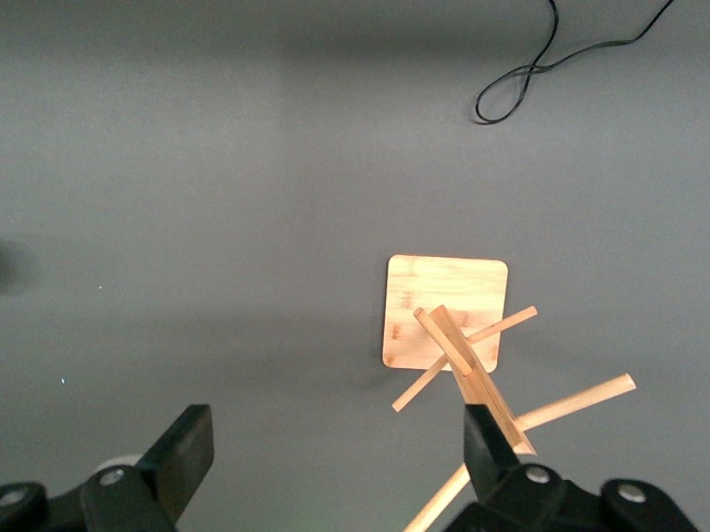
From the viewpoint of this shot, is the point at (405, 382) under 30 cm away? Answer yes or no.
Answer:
no
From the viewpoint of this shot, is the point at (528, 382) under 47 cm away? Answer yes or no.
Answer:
no
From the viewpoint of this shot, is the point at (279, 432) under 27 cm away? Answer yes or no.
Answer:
no
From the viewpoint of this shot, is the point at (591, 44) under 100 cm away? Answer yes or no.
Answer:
yes
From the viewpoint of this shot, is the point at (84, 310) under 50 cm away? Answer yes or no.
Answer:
no
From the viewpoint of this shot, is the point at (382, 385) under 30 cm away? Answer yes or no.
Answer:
no
